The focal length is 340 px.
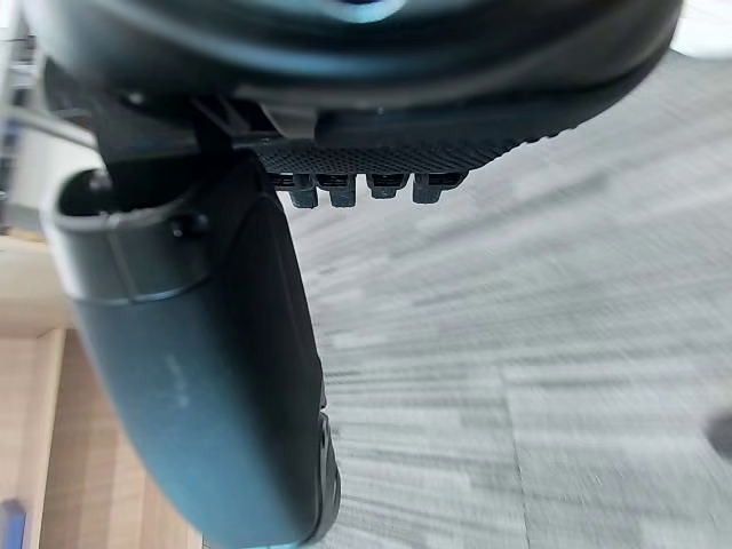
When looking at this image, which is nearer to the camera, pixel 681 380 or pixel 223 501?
pixel 223 501

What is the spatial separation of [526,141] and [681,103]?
63.2 cm

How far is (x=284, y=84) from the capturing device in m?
0.046

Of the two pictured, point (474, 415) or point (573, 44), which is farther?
point (474, 415)

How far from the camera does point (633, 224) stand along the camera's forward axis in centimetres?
50.1

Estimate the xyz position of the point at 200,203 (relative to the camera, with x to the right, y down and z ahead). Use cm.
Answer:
(-2.3, -1.0, 4.7)

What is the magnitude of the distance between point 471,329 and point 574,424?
0.207 m

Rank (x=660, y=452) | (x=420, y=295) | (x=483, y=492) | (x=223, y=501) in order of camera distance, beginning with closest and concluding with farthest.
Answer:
(x=223, y=501) < (x=660, y=452) < (x=483, y=492) < (x=420, y=295)

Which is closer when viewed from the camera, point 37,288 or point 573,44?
point 573,44

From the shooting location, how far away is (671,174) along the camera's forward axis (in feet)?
1.583

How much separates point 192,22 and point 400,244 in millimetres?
727

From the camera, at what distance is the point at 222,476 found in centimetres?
6.3

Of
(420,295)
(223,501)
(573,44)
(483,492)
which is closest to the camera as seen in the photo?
(573,44)

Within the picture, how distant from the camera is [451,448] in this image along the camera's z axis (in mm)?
610

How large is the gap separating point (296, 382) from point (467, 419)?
60.6 centimetres

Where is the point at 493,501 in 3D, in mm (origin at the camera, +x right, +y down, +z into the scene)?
(192, 358, 549)

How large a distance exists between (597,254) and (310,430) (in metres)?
0.574

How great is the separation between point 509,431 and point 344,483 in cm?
39.7

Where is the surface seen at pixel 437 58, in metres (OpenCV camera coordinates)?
(0.008, -0.028, 0.044)

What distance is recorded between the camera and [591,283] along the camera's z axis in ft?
1.705

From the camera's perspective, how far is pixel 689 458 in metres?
0.415

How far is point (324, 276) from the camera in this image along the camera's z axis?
0.909m

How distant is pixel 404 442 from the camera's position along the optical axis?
2.207 ft
